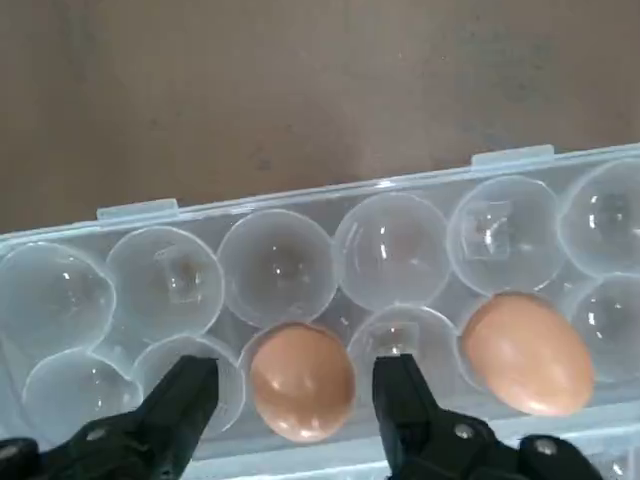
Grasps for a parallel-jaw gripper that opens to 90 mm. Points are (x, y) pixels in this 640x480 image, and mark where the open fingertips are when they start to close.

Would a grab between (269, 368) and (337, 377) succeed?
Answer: No

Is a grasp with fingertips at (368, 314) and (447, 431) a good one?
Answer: No

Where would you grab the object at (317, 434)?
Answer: [[227, 360], [380, 385]]

